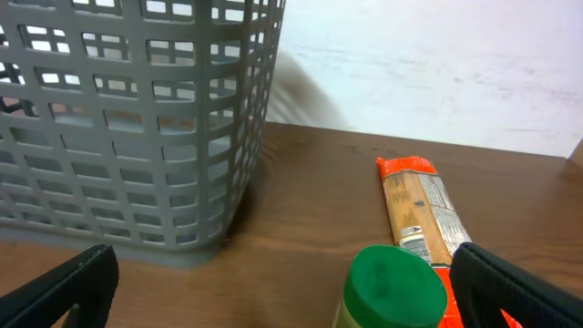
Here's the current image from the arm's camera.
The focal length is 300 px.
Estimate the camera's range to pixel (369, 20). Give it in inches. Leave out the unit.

20.4

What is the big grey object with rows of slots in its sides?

A plastic basket

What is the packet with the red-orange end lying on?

It is lying on the brown surface.

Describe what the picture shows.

Two black gripper fingers reach over a brown surface holding a grey slotted basket, a green-topped container and a packet with a red-orange end, with a pale wall behind.

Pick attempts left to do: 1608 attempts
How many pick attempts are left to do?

1608 attempts

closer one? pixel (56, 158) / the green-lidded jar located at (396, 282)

green-lidded jar located at (396, 282)

